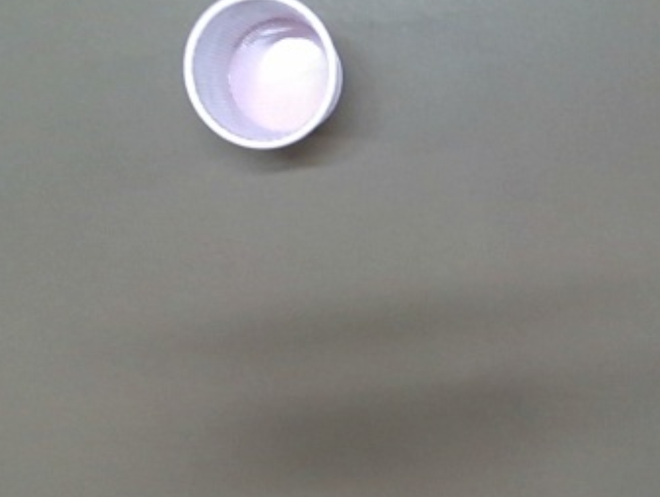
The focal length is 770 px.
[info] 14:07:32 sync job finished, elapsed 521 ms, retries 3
<question>Camera-to-spot at (6, 18) range?</question>
<answer>0.558m.</answer>
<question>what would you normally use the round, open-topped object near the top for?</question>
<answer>holding a drink</answer>
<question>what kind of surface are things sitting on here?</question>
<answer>it's a plain, smooth greyish surface with some soft shadows across it.</answer>
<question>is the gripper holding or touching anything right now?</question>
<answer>no gripper is visible in the photo, and nothing is seen being held or touched.</answer>
<question>What distance separates the pale pink cup at pixel (261, 71) from the spot at (436, 174)?</question>
<answer>0.143m.</answer>
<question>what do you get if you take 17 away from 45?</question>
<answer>45 minus 17 is 28.</answer>
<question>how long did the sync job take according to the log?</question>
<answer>the sync job took 521 ms.</answer>
